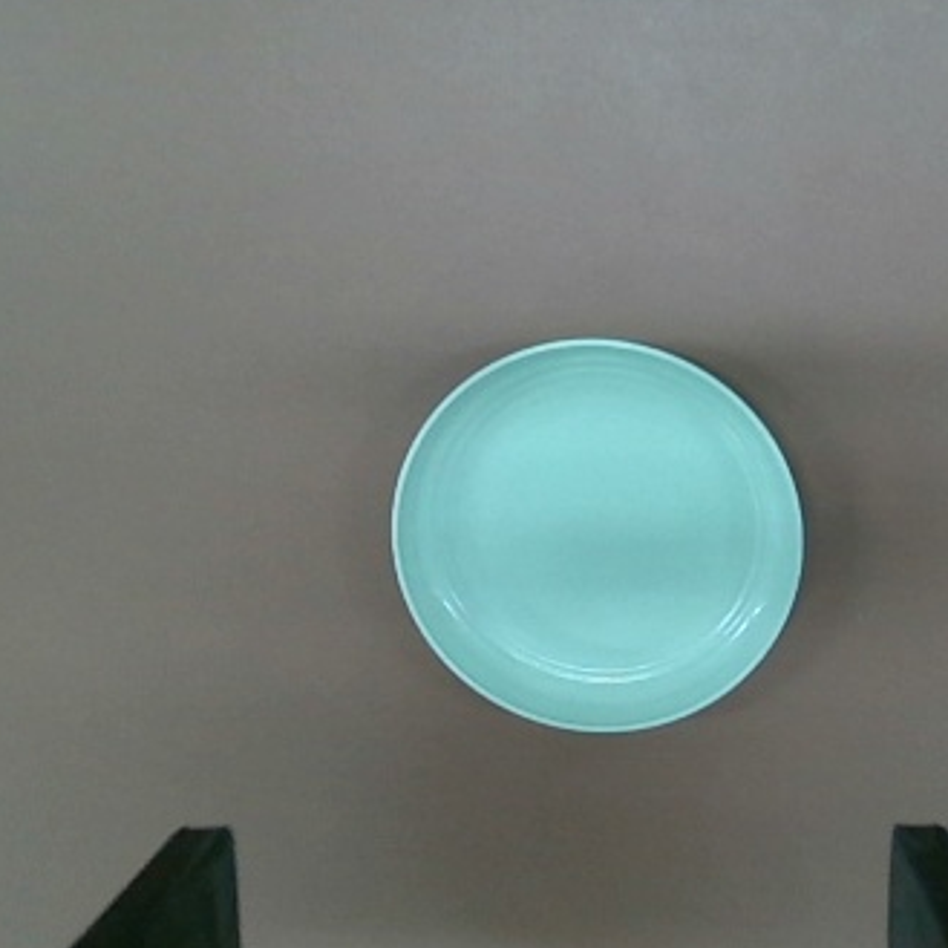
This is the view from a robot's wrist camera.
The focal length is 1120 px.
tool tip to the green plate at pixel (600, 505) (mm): 386
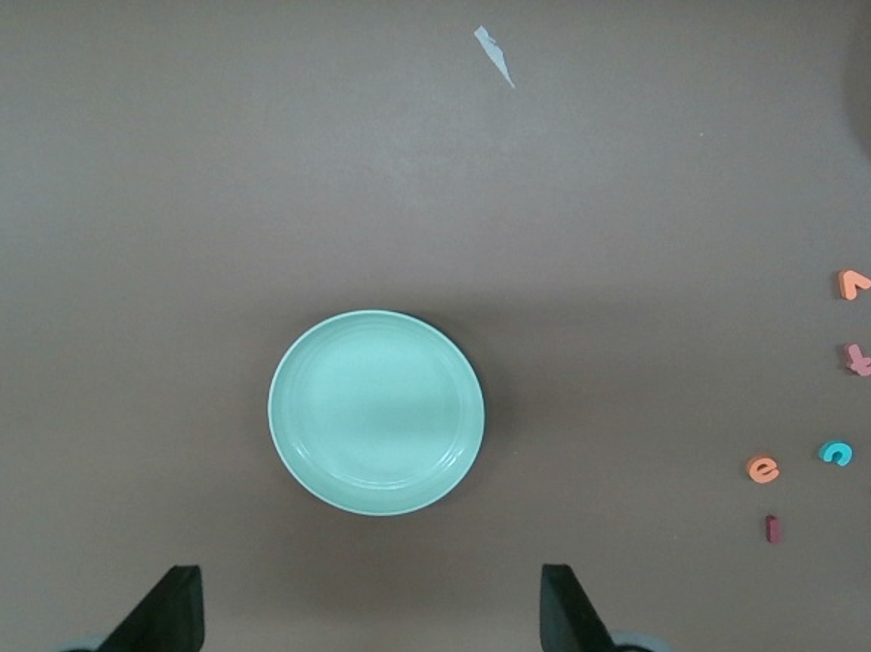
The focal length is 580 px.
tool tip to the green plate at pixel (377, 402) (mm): 374
